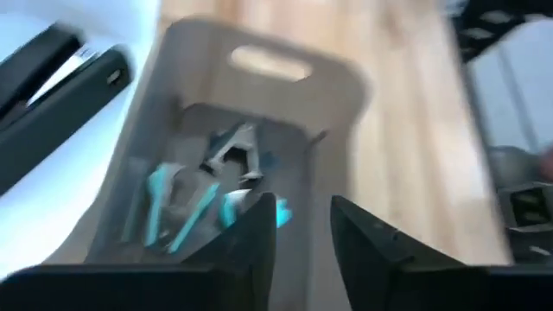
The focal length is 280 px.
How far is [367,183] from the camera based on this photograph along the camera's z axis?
0.986 ft

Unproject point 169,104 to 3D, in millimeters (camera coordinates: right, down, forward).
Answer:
(-106, -52, 270)

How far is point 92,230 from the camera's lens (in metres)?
0.20

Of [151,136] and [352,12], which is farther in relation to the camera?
[352,12]

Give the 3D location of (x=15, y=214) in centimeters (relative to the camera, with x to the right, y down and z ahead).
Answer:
(-18.2, 3.9, 19.2)

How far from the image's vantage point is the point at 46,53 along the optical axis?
0.20m

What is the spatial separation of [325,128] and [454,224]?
0.589 feet

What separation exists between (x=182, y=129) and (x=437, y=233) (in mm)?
284

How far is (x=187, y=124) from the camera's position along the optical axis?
0.877ft

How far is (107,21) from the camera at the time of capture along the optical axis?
9.39 inches

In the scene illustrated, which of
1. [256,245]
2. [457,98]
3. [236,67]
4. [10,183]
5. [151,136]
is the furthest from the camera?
[457,98]

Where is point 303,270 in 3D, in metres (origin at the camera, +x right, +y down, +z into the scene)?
(0.021, 0.095, 0.236)

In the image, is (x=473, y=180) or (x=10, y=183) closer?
(x=10, y=183)

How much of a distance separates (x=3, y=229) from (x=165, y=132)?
0.421ft

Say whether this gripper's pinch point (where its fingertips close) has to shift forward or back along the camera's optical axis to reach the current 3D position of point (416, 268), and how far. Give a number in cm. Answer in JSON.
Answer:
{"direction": "back", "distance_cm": 5.5}

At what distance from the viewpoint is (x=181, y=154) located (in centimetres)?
25.1

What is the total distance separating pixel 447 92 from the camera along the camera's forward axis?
0.42 metres

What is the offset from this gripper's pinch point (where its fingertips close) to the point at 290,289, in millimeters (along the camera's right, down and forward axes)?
(-1, 87, 116)

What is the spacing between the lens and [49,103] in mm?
193

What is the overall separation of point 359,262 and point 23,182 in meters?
0.24

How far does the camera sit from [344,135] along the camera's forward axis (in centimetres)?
32.4

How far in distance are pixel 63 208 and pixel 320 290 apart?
20.0 centimetres

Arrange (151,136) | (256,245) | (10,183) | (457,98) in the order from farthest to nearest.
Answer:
(457,98) > (151,136) > (10,183) > (256,245)

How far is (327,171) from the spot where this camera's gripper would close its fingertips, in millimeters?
187

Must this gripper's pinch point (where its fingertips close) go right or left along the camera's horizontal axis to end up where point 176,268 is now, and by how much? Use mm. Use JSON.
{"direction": "left", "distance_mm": 23}

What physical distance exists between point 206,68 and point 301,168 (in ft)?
0.49

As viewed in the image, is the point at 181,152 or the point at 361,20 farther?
the point at 361,20
